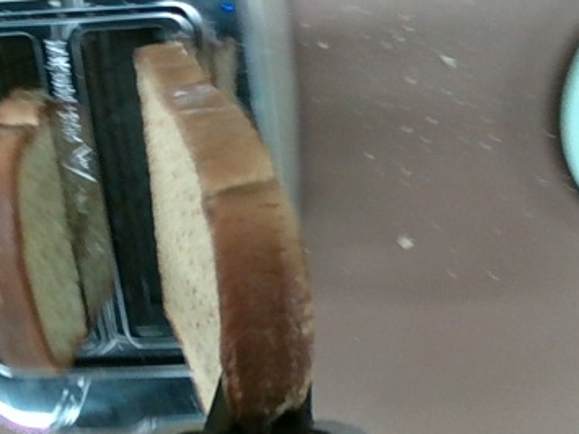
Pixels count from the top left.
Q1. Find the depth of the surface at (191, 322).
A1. 0.184m

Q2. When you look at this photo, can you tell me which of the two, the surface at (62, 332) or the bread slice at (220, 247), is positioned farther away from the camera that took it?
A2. the surface at (62, 332)

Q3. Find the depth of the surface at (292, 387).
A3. 0.132m

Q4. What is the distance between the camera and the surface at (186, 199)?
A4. 0.138m

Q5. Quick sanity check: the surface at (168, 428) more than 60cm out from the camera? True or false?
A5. false

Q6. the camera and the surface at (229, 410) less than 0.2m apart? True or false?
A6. true

